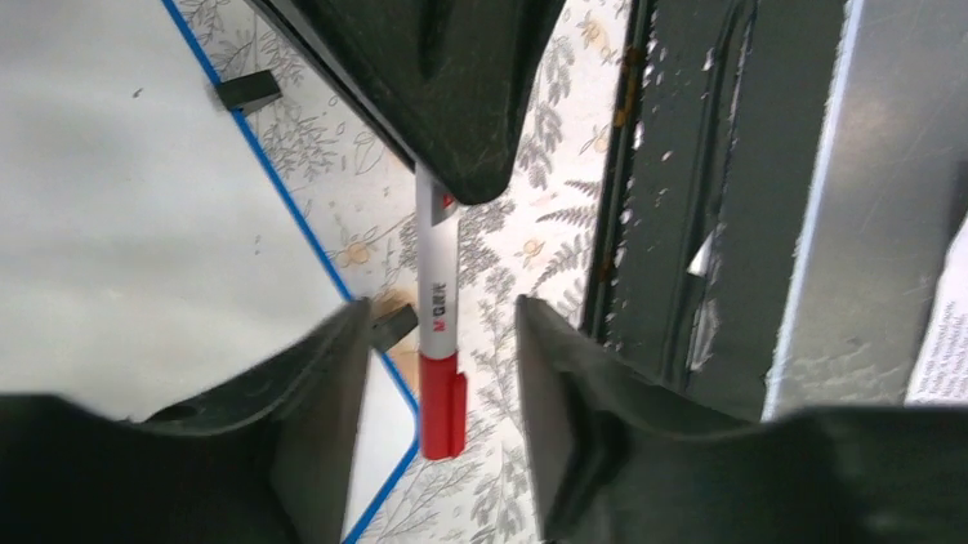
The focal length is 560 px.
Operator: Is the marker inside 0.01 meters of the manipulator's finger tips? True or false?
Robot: false
